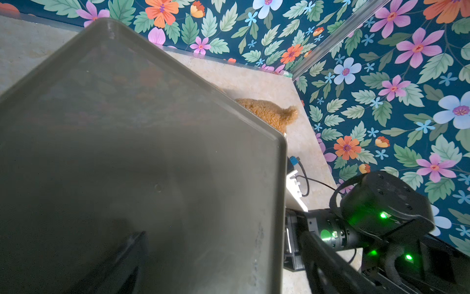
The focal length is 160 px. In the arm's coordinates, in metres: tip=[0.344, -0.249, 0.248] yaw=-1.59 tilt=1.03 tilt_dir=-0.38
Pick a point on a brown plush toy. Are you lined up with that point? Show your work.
Brown plush toy: pixel (278, 116)
Spot straight below the gripper: (209, 239)
Error right in the image ~ 0.168 m
Error up in the image ~ 0.200 m
Image right, in the arm's axes = (cos(yaw), sin(yaw)) = (cos(-1.59), sin(-1.59)) = (-0.019, -1.000)
Image up, in the arm's axes = (-sin(yaw), cos(yaw)) = (1.000, -0.019)
Move = error right * image right + error up * image up = 0.168 * (-0.019, -1.000) + 0.200 * (1.000, -0.019) = (0.197, -0.172) m
New position = tip + move = (0.344, -0.249) + (0.197, -0.172) = (0.541, -0.421) m
Distance to move = sqrt(0.197**2 + (-0.172)**2) = 0.262 m
Lined up (within 0.02 m)? 0.262 >= 0.02, so no
